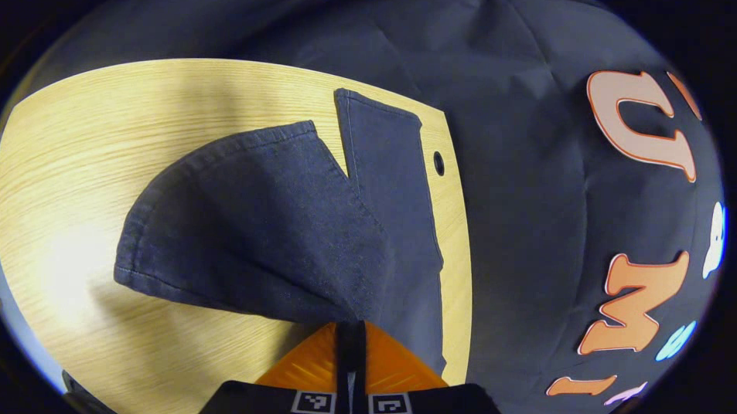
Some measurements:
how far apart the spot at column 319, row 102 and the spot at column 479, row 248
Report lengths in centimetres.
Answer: About 60.9 cm apart.
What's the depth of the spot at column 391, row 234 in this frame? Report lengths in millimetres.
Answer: The camera is 323 mm from the spot at column 391, row 234.
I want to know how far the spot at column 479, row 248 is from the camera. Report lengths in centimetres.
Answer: 65.2 cm, roughly.
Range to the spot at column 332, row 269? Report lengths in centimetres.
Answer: 21.7 cm.
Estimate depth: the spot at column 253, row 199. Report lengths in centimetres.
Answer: Around 16.7 cm.
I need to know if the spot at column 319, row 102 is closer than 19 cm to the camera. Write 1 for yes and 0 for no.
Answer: 0
